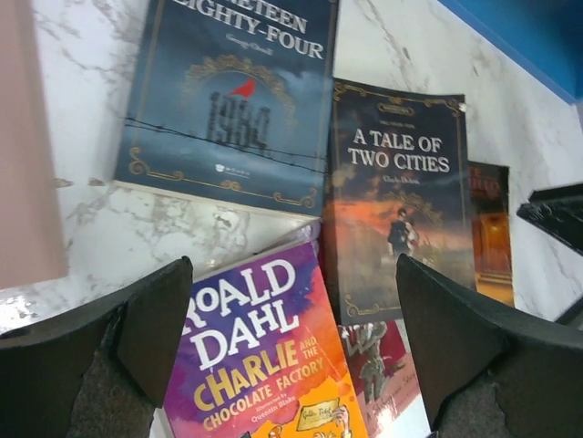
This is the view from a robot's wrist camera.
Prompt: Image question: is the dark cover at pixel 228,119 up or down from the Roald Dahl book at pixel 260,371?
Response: Up

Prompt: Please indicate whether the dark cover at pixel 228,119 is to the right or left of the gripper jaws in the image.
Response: Left

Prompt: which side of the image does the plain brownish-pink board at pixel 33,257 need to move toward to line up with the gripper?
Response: Right

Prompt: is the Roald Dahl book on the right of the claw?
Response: No

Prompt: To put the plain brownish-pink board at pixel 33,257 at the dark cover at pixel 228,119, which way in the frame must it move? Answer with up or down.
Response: Up

